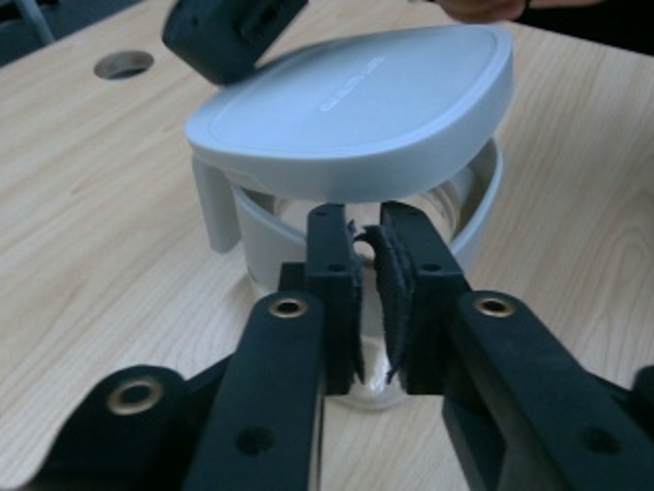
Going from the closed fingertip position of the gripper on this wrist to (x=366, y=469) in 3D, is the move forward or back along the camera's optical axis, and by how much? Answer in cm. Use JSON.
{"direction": "forward", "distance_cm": 6.5}

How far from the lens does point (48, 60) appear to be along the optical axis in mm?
388

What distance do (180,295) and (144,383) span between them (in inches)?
6.96

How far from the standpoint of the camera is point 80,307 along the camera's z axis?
0.742 feet

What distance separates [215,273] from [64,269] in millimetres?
84

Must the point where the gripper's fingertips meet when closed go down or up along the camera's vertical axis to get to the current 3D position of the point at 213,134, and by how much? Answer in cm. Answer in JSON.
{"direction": "up", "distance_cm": 3.4}

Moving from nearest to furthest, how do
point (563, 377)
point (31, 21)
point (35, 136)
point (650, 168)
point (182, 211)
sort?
point (563, 377) → point (182, 211) → point (650, 168) → point (35, 136) → point (31, 21)

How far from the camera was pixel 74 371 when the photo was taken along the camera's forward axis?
20.4cm

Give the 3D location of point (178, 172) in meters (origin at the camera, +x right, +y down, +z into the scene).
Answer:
(-0.097, -0.048, 0.292)

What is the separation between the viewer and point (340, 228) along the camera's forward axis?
0.310 feet

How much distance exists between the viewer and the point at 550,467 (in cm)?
4.8

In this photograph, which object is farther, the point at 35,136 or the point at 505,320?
the point at 35,136

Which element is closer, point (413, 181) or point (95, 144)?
point (413, 181)

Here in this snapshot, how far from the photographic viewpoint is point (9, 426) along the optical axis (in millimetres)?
189

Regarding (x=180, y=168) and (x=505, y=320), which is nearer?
(x=505, y=320)

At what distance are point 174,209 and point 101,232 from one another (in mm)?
43

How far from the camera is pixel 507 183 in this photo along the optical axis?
282 millimetres

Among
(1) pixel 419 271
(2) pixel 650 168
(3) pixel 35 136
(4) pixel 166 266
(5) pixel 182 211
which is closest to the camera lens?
(1) pixel 419 271

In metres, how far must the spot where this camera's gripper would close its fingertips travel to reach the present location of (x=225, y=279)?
0.142

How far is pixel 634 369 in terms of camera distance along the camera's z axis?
202 mm

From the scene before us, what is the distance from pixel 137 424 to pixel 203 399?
0.011 m

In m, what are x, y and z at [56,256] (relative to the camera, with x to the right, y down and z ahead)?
(-0.152, 0.006, 0.248)

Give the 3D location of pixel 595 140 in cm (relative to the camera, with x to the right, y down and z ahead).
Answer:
(18.9, -7.4, 30.8)

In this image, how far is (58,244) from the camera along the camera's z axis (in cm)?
25.3

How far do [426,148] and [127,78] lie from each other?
1.157 feet

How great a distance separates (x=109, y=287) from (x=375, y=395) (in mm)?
148

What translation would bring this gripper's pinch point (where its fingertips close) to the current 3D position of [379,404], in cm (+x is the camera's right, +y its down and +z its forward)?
(1.2, 6.7, 8.1)
